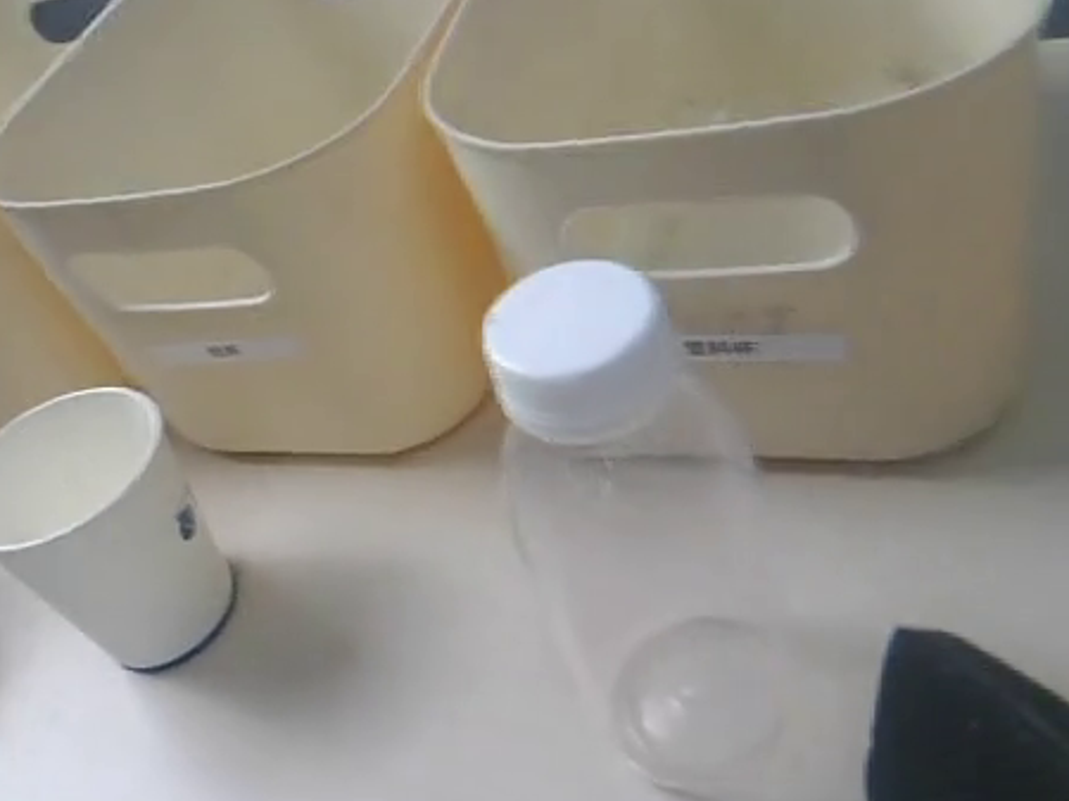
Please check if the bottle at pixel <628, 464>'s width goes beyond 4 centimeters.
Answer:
Yep
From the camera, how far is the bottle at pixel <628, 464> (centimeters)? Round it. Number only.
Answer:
25
